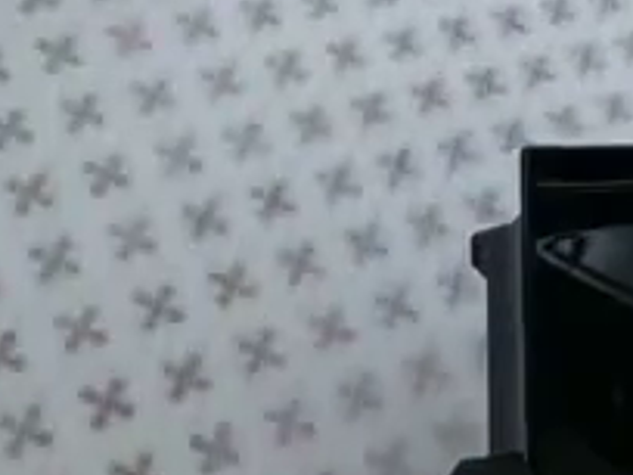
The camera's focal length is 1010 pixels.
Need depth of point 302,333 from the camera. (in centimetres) 15.6 cm
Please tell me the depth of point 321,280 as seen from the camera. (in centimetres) 16.1 cm
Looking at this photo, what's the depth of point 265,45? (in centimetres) 17.8 cm
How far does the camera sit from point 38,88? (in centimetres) 16.6 cm
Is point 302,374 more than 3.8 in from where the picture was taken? yep
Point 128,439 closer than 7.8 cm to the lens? nope
